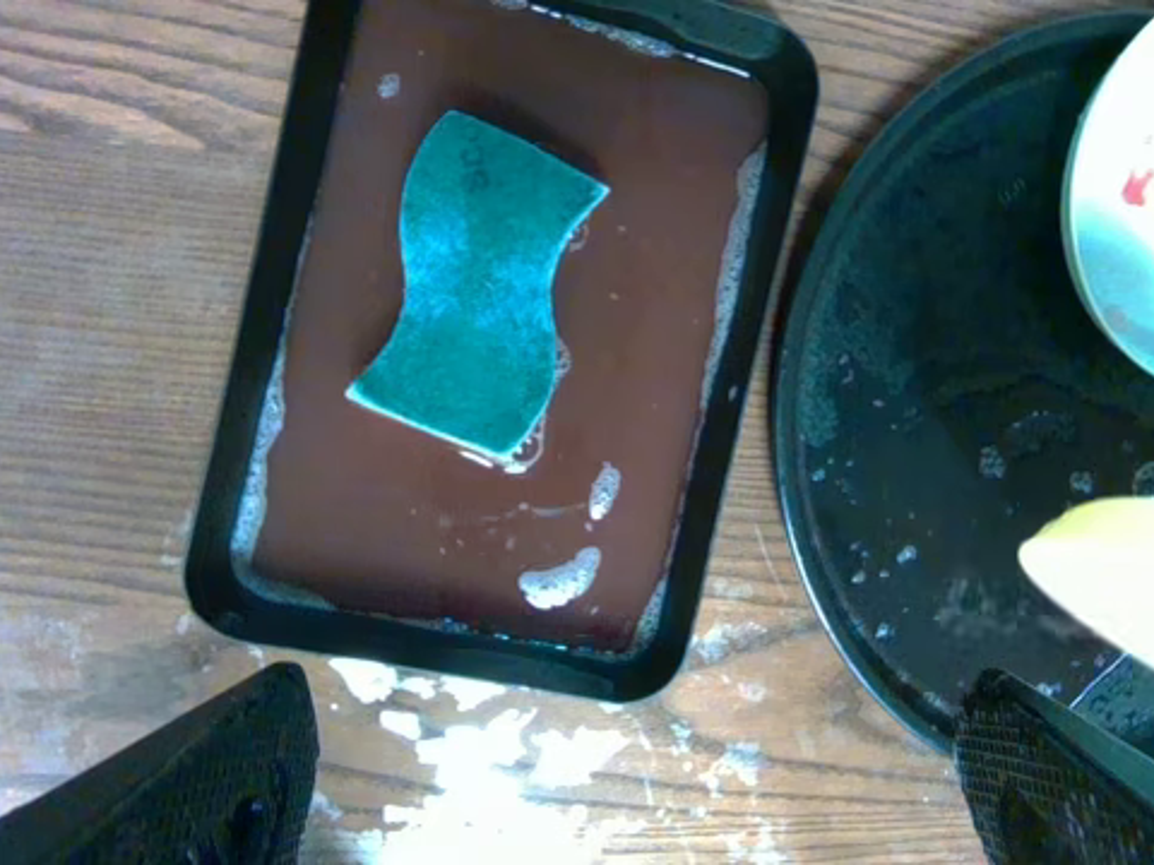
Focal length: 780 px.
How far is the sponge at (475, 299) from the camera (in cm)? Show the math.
Real size ≈ 12.3 cm
Edge pixels: (438, 435), (520, 137)
Size in pixels = √((520 - 438)² + (435 - 137)²) = 309 px
Depth = focal length × real size / size in pixels = 780 × 12.3 / 309 = 31.0 cm
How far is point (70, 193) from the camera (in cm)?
29.2
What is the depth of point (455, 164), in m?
0.303
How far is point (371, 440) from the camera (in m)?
0.313
